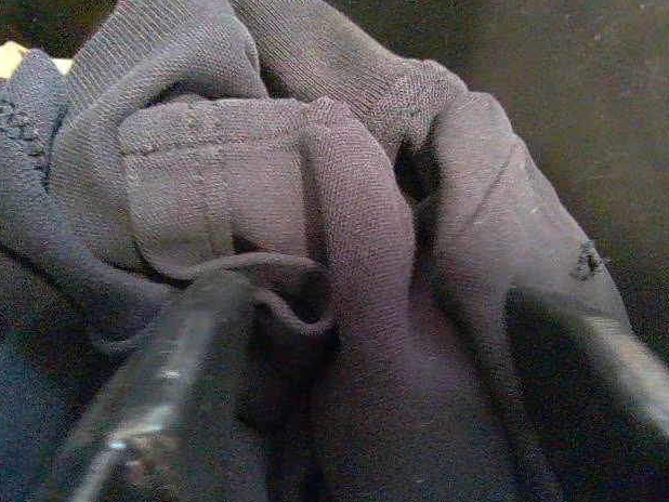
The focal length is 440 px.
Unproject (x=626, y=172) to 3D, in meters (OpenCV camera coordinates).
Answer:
(0.108, -0.029, 0.159)

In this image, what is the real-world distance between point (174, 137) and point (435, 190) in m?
0.064

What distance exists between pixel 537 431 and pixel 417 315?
0.033m

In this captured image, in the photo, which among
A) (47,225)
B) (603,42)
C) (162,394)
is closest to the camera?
(162,394)

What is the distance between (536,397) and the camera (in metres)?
0.087

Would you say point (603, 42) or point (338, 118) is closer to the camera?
point (338, 118)

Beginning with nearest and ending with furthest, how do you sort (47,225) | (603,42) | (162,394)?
(162,394)
(47,225)
(603,42)

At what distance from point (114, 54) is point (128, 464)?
89 mm

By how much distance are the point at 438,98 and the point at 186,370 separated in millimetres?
89

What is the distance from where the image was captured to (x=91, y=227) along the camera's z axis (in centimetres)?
9.0

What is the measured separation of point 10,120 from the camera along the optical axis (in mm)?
87

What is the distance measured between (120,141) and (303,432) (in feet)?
0.254

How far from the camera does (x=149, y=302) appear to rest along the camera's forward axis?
9.0 centimetres

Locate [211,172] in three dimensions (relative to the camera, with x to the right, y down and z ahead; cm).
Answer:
(-2.7, -1.7, 9.6)

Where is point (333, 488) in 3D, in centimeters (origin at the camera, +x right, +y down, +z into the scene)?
(0.0, 5.2, 9.6)

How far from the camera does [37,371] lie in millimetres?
91

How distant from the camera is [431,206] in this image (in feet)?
0.334

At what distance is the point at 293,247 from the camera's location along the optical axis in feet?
0.324

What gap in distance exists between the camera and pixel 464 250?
0.097 m

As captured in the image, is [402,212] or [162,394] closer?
[162,394]

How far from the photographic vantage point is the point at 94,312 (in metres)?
0.088

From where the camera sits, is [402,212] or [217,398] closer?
[217,398]
